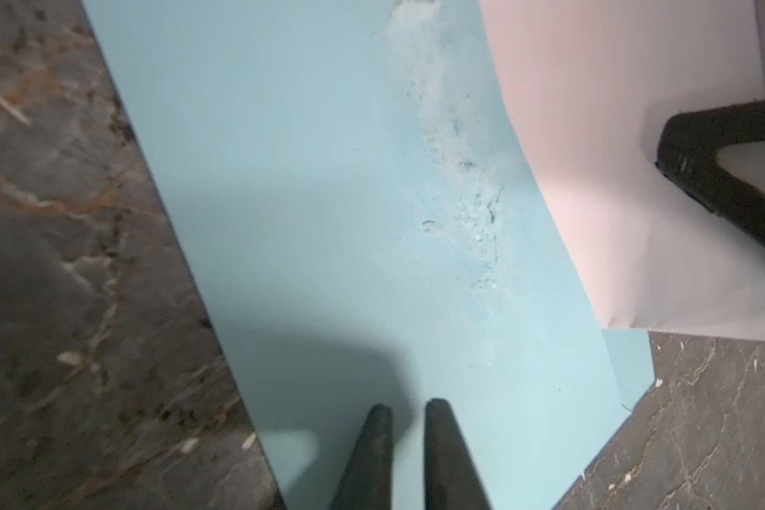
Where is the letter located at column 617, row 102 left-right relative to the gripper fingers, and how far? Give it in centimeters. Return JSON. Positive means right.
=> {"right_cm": 6.6}
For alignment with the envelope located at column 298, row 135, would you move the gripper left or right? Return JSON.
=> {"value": "left"}
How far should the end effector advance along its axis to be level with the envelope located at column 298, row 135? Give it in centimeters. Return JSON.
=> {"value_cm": 2.7}
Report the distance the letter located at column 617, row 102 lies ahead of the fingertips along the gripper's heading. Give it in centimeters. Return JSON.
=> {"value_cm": 6.3}
